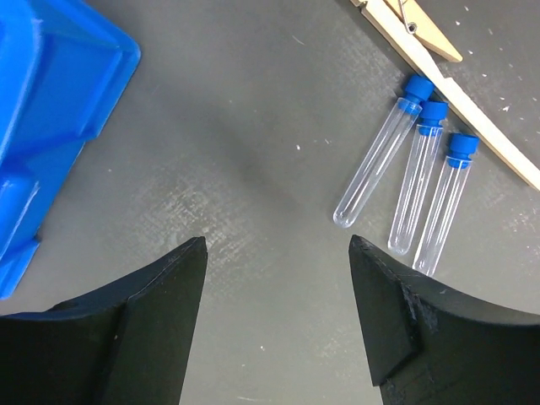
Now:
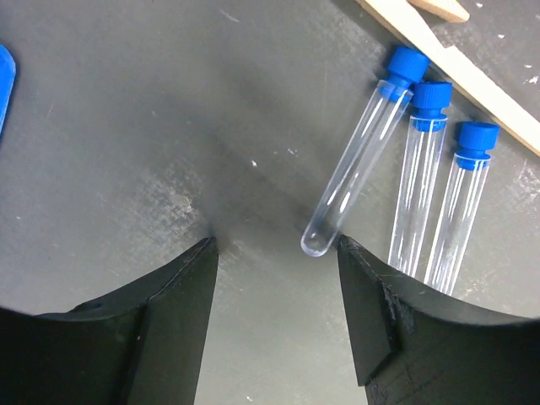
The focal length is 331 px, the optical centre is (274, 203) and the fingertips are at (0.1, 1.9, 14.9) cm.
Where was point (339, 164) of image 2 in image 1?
[366, 157]
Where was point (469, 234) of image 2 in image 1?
[452, 221]
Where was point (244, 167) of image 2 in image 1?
[290, 149]
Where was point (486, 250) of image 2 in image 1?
[465, 236]
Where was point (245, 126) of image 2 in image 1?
[295, 118]
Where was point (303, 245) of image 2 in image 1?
[334, 216]
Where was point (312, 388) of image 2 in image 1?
[313, 345]
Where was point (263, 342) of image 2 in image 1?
[282, 299]
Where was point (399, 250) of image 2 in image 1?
[398, 228]
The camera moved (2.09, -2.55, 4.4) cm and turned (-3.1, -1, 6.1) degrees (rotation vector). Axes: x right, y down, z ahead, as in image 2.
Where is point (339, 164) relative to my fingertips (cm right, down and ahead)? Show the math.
In image 1: (366, 157)
Lens distortion: small
Corrected for the turn = (366, 157) rotated by (3.1, 1, -6.1) degrees = (367, 128)
Parallax in y = 128 − 164 = -36 px
Pixels from centre = 128 − 203 = -75 px
Depth = (focal length × move down − pixels from centre × move ahead) / parallax = (331 × (-2.55) − (-75) × 4.4) / (-36) = (-844.05 − (-330)) / (-36) = -514.05 / (-36) = 14.3 cm
Right of the camera = (x − centre x) × depth / focal length = (339 − 274) × 14.3 / 331 = 2.8 cm
Down from the camera = (y − centre y) × depth / focal length = (164 − 203) × 14.3 / 331 = -1.7 cm
From the fingertips = (right, down, depth) − fingertips = (2.8, -1.7, 14.3) − (0.1, 1.9, 14.9) = (2.7, -3.6, -0.6) cm
Between the fingers? no
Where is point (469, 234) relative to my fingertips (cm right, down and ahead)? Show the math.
In image 1: (452, 221)
Lens distortion: small
Corrected for the turn = (452, 221) rotated by (3.1, 1, -6.1) degrees = (459, 184)
Parallax in y = 184 − 234 = -50 px
Pixels from centre = 184 − 203 = -19 px
Depth = (focal length × move down − pixels from centre × move ahead) / parallax = (331 × (-2.55) − (-19) × 4.4) / (-50) = (-844.05 − (-83.6)) / (-50) = -760.45 / (-50) = 15.2 cm
Right of the camera ≈ 9.1 cm
Down from the camera ≈ 1.5 cm
From the fingertips = (right, down, depth) − fingertips = (9.1, 1.5, 15.2) − (0.1, 1.9, 14.9) = (9.0, -0.4, 0.3) cm
Between the fingers? no
